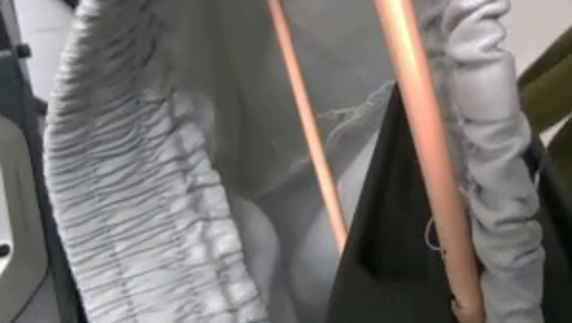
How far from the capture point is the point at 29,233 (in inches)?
15.79

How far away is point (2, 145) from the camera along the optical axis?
0.411 m

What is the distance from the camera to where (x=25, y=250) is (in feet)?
1.300

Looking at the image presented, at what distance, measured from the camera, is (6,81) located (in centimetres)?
43.3
